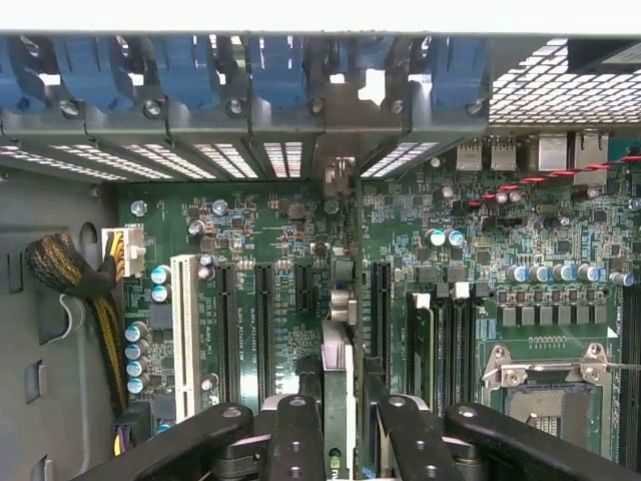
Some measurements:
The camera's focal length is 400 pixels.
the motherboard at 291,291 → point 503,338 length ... 0.120 m
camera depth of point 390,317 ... 0.210 m
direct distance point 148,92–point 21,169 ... 0.081 m
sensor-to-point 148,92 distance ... 0.095 m
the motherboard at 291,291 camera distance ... 0.210 m
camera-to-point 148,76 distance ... 0.094 m
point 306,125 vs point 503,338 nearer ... Point 306,125
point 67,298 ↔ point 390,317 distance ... 0.150 m
